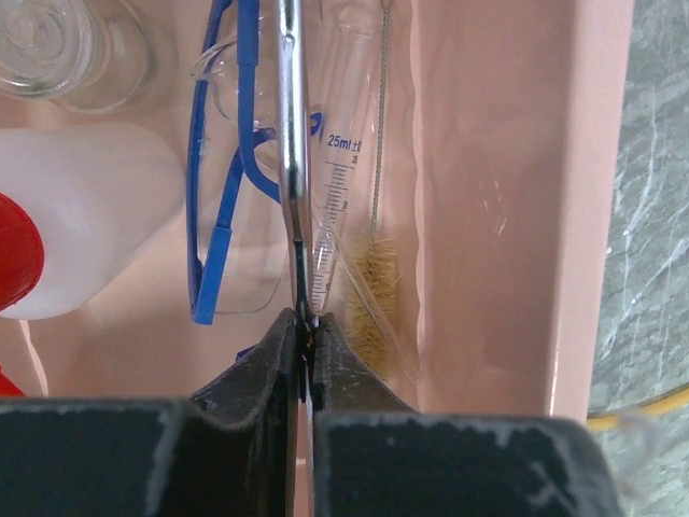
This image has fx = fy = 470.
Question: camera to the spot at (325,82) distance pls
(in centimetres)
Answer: 21.1

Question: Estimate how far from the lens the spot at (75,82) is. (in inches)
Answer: 5.3

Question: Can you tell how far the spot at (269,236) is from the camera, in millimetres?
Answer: 238

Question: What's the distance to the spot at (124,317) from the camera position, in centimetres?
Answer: 24.5

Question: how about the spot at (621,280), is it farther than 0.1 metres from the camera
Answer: Yes.

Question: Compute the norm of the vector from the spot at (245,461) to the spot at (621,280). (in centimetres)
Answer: 27.4

